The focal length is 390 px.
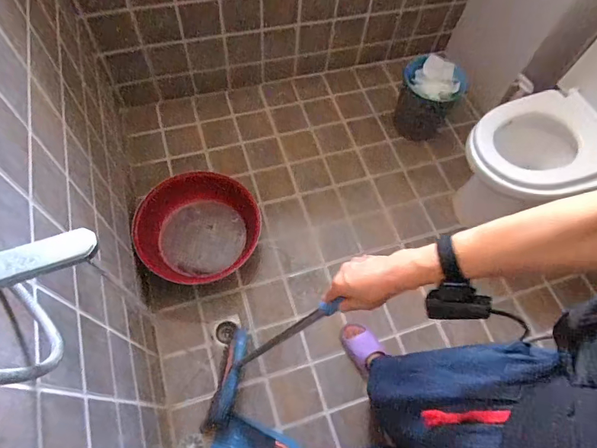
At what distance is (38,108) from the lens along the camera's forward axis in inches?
29.62

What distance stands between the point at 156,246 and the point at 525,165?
43.65 inches

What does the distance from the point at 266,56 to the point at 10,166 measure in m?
1.193

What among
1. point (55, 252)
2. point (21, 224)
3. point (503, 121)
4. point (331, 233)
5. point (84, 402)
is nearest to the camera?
point (55, 252)

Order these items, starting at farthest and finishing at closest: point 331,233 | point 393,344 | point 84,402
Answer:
1. point 331,233
2. point 393,344
3. point 84,402

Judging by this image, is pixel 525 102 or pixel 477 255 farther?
pixel 525 102

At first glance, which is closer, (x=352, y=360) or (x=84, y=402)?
(x=84, y=402)

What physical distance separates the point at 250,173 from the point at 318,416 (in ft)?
2.805

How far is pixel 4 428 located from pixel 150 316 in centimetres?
75.8

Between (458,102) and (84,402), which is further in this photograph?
(458,102)

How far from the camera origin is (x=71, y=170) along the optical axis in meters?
0.840

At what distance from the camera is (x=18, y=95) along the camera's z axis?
67.5 centimetres

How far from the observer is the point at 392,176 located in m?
1.468

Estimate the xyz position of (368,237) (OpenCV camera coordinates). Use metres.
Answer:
(0.242, 0.046, 1.374)

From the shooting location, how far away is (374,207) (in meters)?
1.399

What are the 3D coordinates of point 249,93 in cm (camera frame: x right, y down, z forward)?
(-20.6, -55.1, 166.6)

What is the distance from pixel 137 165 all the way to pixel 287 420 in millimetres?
1025

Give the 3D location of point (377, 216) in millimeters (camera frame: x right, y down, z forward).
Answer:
(273, -26, 1362)

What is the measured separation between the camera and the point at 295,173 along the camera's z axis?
1504mm

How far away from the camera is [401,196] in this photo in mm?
1456

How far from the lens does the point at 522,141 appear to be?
1.103 m

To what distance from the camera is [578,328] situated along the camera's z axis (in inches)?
14.53

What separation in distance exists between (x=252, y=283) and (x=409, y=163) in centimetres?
72.4
